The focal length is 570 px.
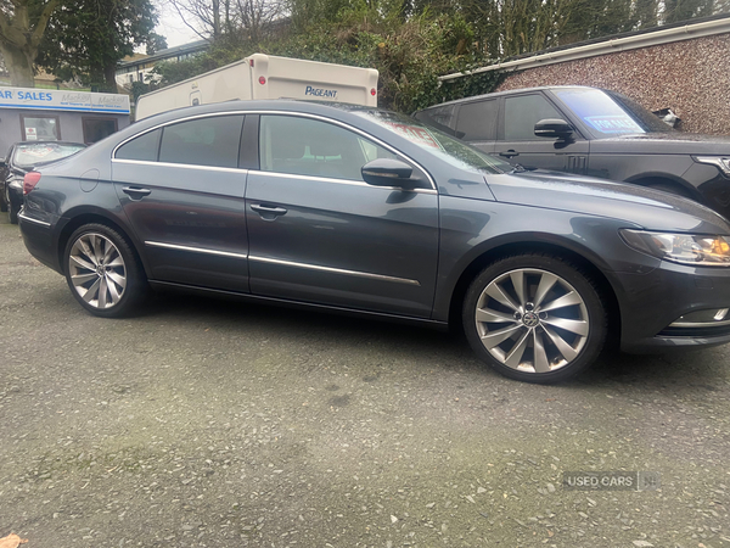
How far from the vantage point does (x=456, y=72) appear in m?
12.4

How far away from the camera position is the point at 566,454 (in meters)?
2.42

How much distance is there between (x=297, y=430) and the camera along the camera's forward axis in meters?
2.63

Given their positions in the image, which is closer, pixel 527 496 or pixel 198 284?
pixel 527 496

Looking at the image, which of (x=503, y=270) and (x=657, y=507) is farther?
(x=503, y=270)

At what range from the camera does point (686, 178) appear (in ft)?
15.3

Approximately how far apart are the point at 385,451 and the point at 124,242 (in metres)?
2.61

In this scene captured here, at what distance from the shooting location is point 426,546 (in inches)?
74.9

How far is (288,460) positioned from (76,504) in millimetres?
806

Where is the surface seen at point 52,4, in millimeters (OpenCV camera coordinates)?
(-12668, -10940, 23109)

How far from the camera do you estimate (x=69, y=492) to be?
7.16 ft

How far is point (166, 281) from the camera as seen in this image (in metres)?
4.05

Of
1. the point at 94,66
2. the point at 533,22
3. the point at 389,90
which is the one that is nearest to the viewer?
the point at 389,90

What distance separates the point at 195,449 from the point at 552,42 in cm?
1867

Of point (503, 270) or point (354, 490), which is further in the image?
point (503, 270)

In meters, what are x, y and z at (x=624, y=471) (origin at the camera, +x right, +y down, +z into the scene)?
(1.05, 0.80, 2.30)

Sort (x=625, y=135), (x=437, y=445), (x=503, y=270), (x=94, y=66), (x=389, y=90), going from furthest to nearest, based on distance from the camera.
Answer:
1. (x=94, y=66)
2. (x=389, y=90)
3. (x=625, y=135)
4. (x=503, y=270)
5. (x=437, y=445)

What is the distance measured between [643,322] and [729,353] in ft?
3.86

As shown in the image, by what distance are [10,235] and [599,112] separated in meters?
8.39

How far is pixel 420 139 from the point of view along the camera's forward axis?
360cm

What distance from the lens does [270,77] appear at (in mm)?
6965

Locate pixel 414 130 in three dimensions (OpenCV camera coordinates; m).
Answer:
(0.33, -0.94, 3.76)

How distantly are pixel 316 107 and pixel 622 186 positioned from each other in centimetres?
193
